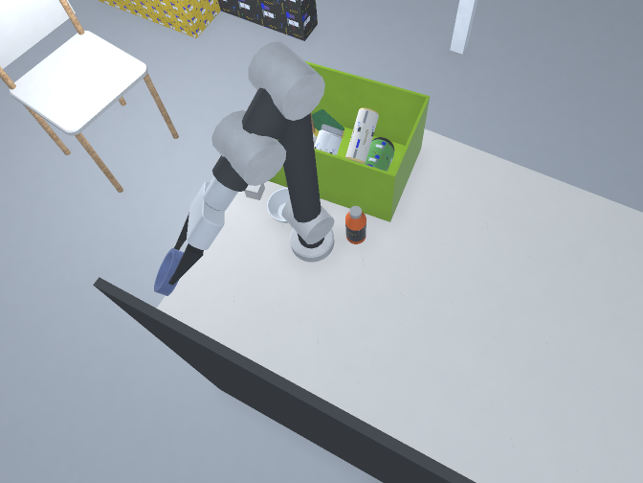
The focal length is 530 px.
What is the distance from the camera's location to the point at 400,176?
1.303 m

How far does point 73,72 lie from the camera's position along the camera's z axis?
2.253 meters

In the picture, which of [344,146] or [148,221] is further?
[148,221]

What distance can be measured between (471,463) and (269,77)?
0.899 meters

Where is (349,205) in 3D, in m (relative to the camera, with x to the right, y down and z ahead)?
(0.077, -0.098, 1.428)

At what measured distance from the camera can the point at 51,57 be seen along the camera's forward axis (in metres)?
2.300

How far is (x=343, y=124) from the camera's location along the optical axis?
1.556m

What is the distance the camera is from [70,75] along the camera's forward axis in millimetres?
2247

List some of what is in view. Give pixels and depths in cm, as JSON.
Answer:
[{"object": "can", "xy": [362, 135], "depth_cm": 130.8}, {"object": "bottle", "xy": [355, 225], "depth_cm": 130.7}]

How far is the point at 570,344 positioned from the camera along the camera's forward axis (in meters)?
1.233

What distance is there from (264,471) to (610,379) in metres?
1.255

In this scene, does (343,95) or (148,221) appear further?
(148,221)

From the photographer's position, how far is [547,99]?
2.604 m

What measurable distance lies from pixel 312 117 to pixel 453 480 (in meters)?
0.966

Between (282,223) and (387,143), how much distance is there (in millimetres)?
358

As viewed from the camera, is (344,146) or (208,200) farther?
(344,146)

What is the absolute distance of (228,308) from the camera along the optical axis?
4.382 feet

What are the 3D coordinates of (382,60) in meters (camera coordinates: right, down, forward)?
(0.325, -0.962, 2.790)
